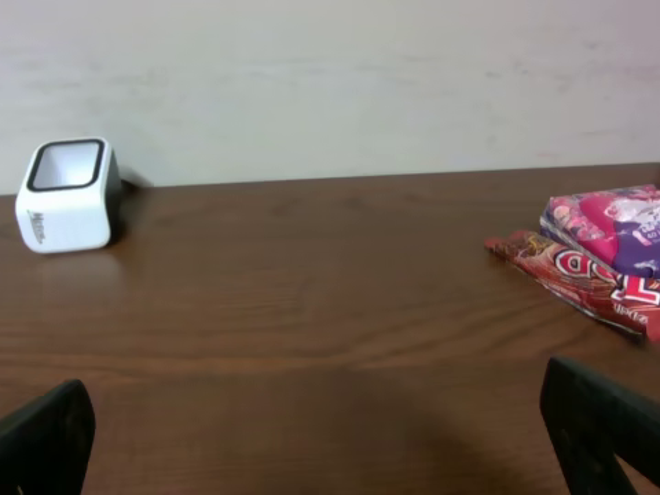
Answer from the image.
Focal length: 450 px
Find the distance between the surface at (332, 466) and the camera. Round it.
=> Around 26 centimetres.
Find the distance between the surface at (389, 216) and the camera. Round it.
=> Around 53 centimetres.
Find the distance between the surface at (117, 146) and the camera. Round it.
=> Around 56 centimetres.
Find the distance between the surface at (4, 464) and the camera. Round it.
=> Around 7 centimetres.
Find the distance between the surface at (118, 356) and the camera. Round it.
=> Around 33 centimetres.
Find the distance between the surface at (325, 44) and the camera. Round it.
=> Around 53 centimetres.
